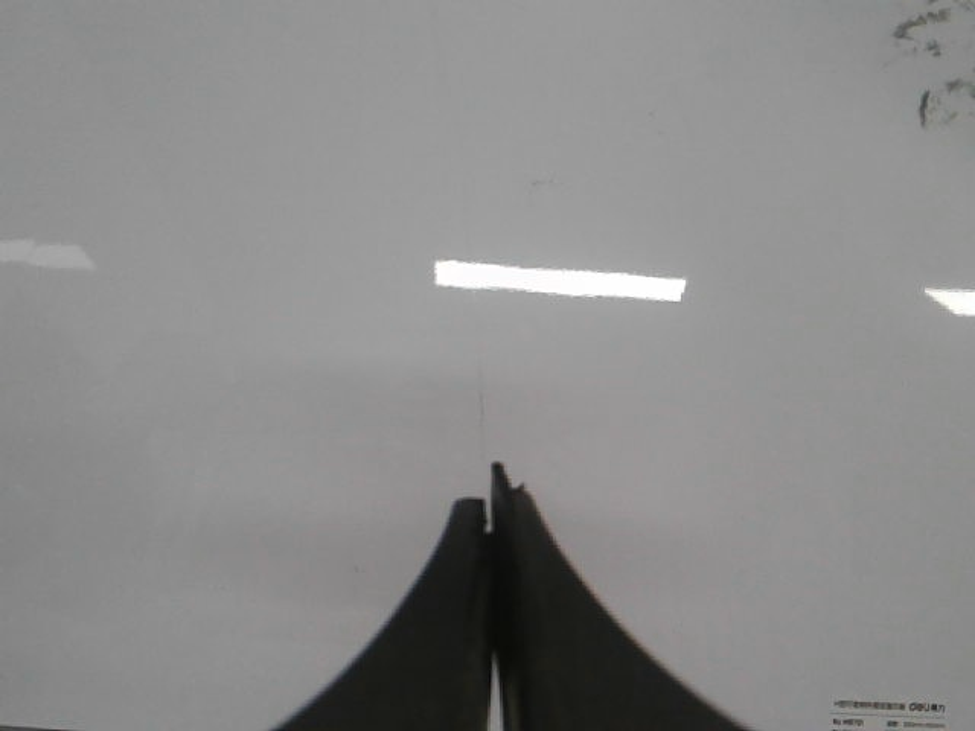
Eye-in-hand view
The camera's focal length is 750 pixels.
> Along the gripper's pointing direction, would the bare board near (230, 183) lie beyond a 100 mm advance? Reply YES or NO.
YES.
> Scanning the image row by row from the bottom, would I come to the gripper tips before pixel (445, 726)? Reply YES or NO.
NO.
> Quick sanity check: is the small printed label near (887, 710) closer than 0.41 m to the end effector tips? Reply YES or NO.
YES.
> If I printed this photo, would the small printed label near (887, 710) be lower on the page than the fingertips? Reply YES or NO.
YES.
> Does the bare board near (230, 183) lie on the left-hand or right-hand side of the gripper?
I'm going with left.
